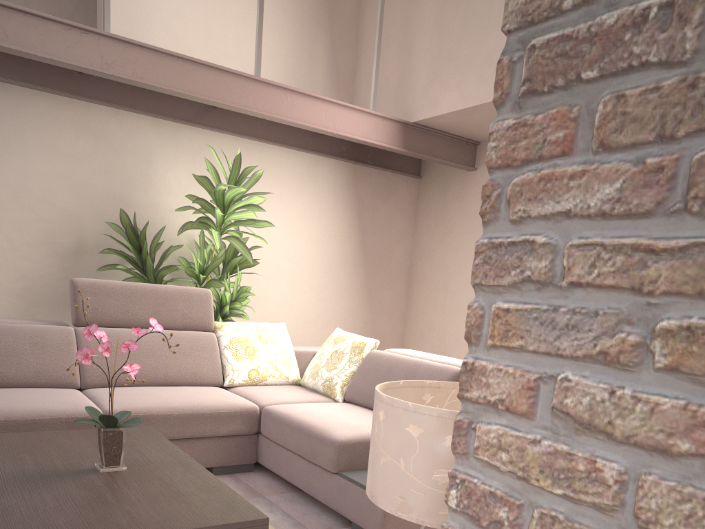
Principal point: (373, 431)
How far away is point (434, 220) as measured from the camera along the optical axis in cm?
538

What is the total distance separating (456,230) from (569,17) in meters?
4.65

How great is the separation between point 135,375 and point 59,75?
2.02 metres

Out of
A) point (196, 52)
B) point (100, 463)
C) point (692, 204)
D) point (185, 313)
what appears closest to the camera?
point (692, 204)

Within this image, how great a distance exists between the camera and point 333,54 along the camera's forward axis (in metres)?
4.92

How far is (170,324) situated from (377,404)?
282 centimetres

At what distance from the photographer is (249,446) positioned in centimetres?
335

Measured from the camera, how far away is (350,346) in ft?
12.2

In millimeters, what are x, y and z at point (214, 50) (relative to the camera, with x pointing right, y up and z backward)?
(-1126, 2692, -4416)

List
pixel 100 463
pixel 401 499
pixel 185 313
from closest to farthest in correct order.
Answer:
pixel 401 499
pixel 100 463
pixel 185 313

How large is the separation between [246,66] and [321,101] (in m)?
0.89

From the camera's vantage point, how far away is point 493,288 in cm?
81

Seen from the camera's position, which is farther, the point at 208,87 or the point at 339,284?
the point at 339,284

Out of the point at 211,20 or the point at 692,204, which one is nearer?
the point at 692,204

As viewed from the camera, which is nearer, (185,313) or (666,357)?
(666,357)

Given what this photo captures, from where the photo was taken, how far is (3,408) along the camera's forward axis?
8.82ft

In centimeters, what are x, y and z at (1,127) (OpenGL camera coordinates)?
(-224, 182, -375)

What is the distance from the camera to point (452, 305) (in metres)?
5.25

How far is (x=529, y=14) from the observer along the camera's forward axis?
74 centimetres

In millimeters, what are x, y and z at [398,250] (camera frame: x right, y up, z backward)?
(220, 1615, -5572)

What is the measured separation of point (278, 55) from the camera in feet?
15.3

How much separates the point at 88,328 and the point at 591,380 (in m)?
1.78

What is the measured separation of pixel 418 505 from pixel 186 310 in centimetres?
299
